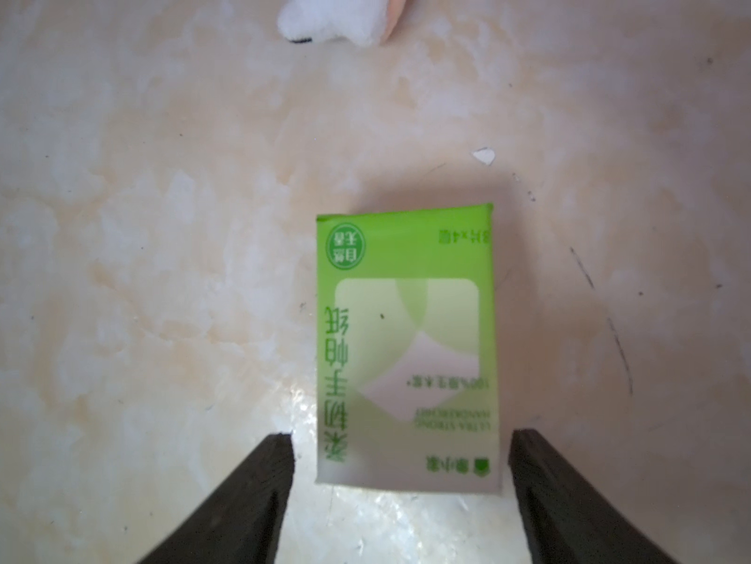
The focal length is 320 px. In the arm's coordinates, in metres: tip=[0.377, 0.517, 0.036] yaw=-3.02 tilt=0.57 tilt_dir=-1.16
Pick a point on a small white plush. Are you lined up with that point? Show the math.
Small white plush: pixel (311, 20)
Going straight down, the gripper lands at: (396, 458)
Gap right in the picture ≈ -0.029 m
Gap up in the picture ≈ 0.132 m
Picture right, in the arm's axes = (cos(yaw), sin(yaw)) = (cos(-3.02), sin(-3.02)) = (-0.993, -0.121)
Picture up, in the arm's axes = (-sin(yaw), cos(yaw)) = (0.121, -0.993)
Move = gap right * picture right + gap up * picture up = -0.029 * (-0.993, -0.121) + 0.132 * (0.121, -0.993) = (0.045, -0.128) m
Target = tip + move = (0.377, 0.517) + (0.045, -0.128) = (0.422, 0.389) m
Length of the move = sqrt(0.045^2 + (-0.128)^2) = 0.136 m
Lined up (within 0.02 m)? 0.136 >= 0.02, so no
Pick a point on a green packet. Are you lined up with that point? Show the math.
Green packet: pixel (405, 294)
Going straight down, the gripper lands at: (396, 458)
Gap right in the picture ≈ 0.005 m
Gap up in the picture ≈ 0.046 m
Picture right, in the arm's axes = (cos(yaw), sin(yaw)) = (cos(-3.02), sin(-3.02)) = (-0.993, -0.121)
Picture up, in the arm's axes = (-sin(yaw), cos(yaw)) = (0.121, -0.993)
Move = gap right * picture right + gap up * picture up = 0.005 * (-0.993, -0.121) + 0.046 * (0.121, -0.993) = (0.001, -0.046) m
Target = tip + move = (0.377, 0.517) + (0.001, -0.046) = (0.378, 0.471) m
Length of the move = sqrt(0.001^2 + (-0.046)^2) = 0.046 m
Lined up (within 0.02 m)? 0.046 >= 0.02, so no
